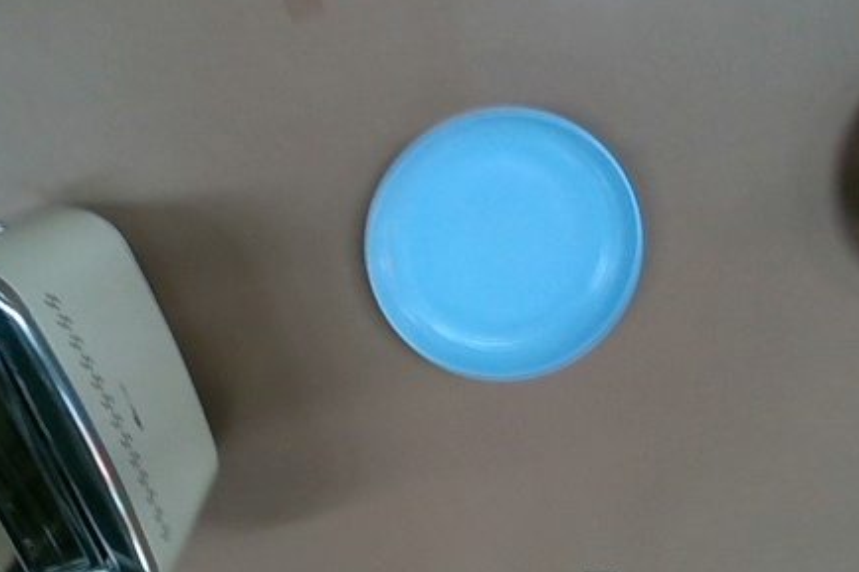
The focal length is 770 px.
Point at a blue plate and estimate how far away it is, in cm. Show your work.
Pixel: (505, 232)
Opposite edges: (367, 243), (642, 243)
Span in pixels = 642 - 367 = 275 px
Physical span ≈ 19.9 cm
Distance from the camera = focal length × physical span / span in pixels = 770 × 19.9 / 275 = 55.7 cm
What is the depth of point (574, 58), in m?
0.54
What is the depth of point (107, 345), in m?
0.47
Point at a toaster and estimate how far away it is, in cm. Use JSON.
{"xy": [16, 347], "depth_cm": 40.1}
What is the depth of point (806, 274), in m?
0.59
